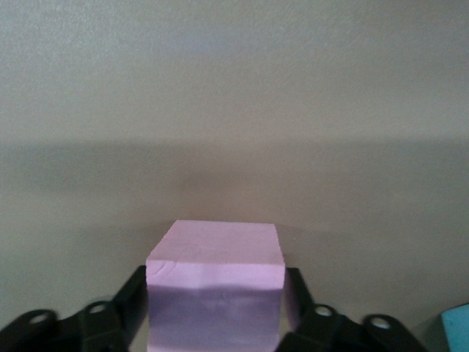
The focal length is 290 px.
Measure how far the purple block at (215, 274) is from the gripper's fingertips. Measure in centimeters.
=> 4.6
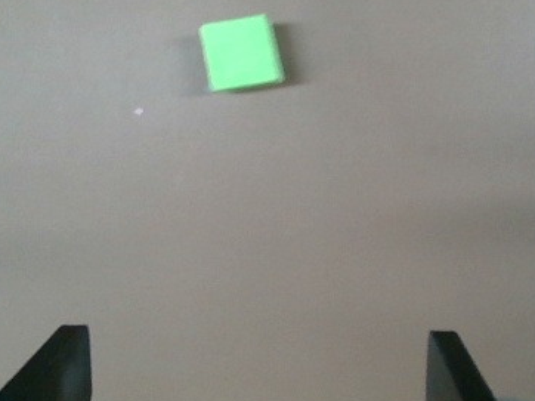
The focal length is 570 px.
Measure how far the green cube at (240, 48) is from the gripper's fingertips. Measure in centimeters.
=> 37.7
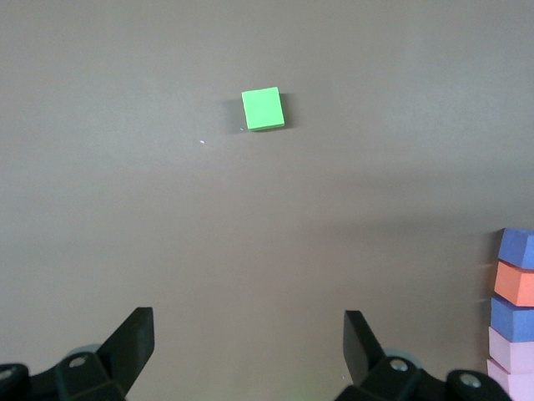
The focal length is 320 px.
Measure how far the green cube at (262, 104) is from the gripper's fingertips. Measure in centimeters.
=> 42.2
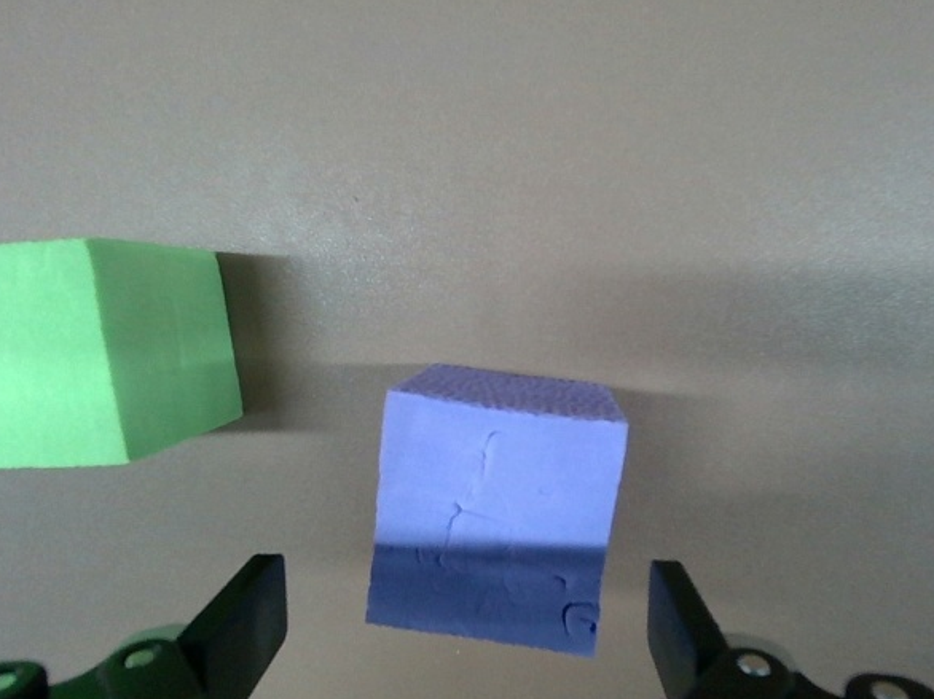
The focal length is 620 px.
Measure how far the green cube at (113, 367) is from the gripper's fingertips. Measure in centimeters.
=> 10.9
